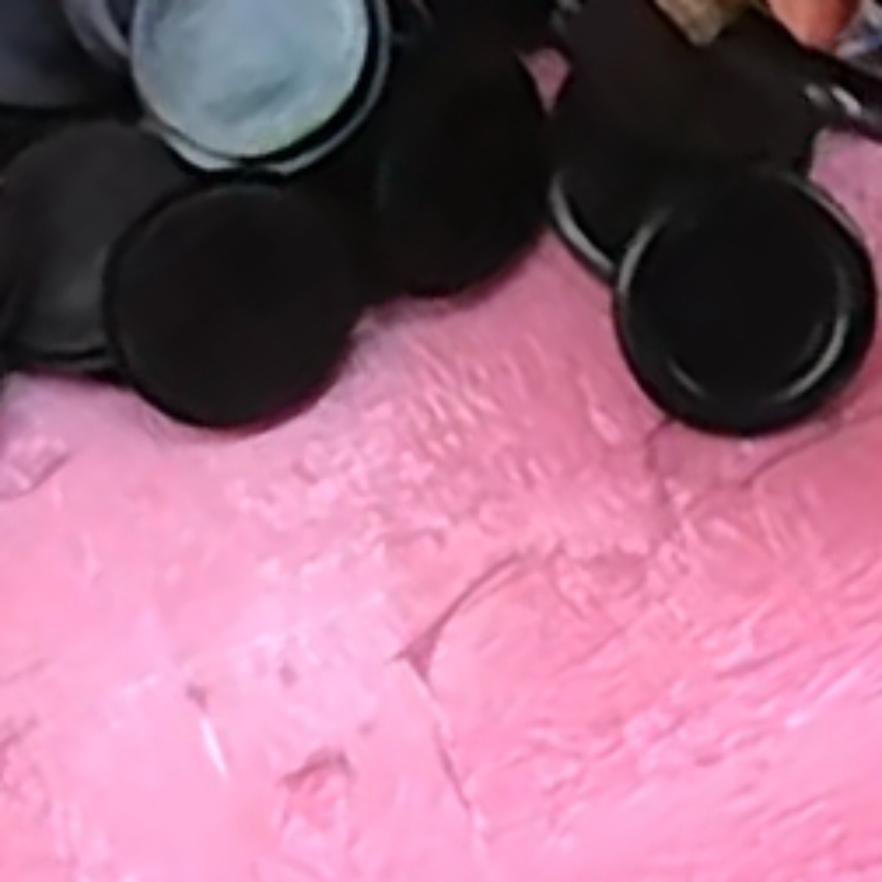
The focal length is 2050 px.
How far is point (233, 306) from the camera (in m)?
0.33
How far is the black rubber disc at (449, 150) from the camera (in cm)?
33.7
